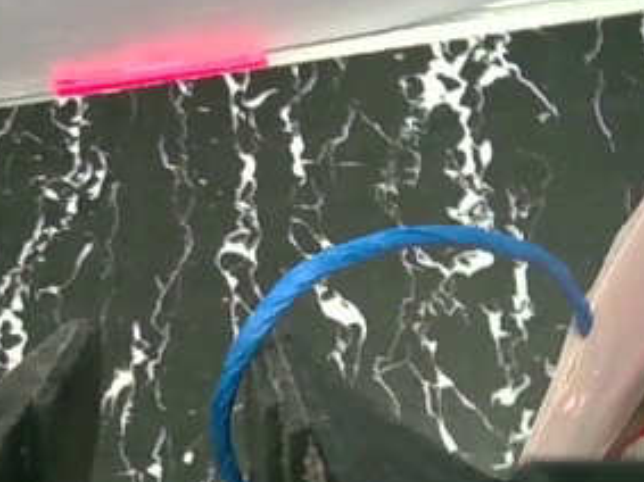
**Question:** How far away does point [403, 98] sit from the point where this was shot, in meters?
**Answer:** 0.567 m.

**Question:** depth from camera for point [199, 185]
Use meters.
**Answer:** Looks like 0.575 m.

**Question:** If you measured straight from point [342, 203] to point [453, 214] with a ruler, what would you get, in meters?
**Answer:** Roughly 0.067 m in a straight line.

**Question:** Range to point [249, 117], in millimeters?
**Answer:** I'd say 586 mm.

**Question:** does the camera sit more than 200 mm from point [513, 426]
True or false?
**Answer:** true

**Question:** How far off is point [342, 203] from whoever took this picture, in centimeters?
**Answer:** Around 54.8 cm.

